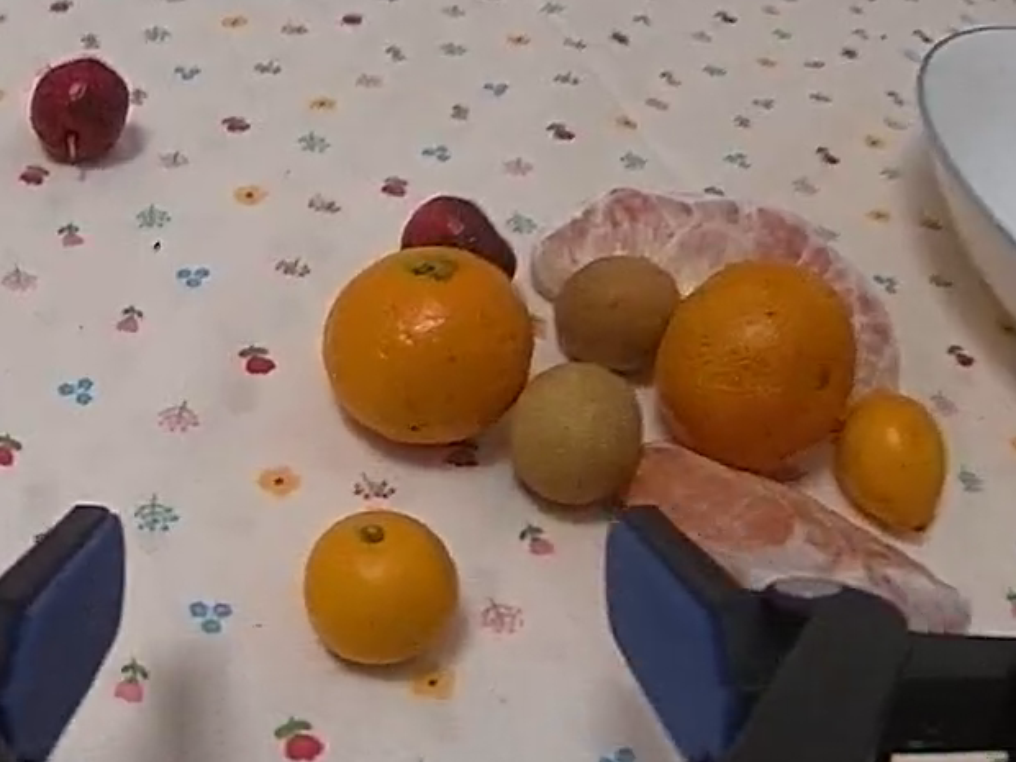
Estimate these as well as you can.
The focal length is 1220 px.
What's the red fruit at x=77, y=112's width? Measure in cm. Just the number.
2.5
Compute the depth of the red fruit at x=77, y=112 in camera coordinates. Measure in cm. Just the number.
28.5
